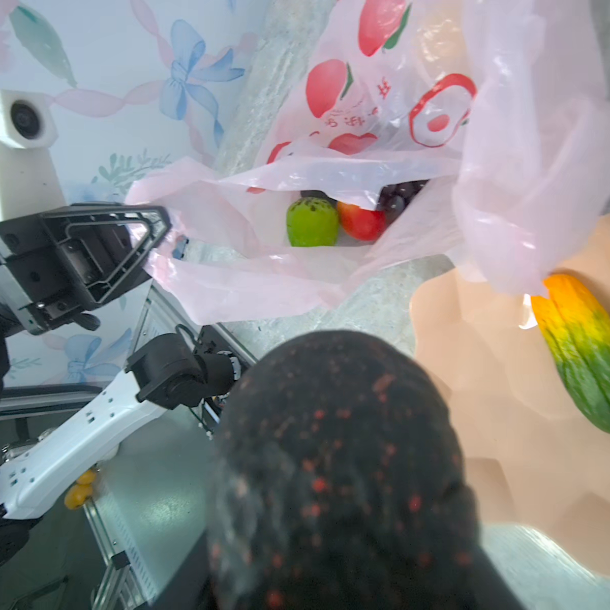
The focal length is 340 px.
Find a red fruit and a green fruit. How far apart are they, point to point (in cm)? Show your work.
Red fruit: pixel (365, 223), depth ~ 39.7 cm
Green fruit: pixel (311, 217), depth ~ 39.8 cm
Offset in the image plane ~ 6.3 cm
Depth offset = 39.8 - 39.7 = 0.1 cm
Distance = sqrt(offset in the image plane**2 + depth offset**2) = sqrt(6.3**2 + 0.1**2) = 6.3 cm
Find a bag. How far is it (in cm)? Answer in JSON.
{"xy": [453, 92], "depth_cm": 27.8}
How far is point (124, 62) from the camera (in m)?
0.54
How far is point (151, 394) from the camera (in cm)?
42.8
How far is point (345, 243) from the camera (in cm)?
42.7
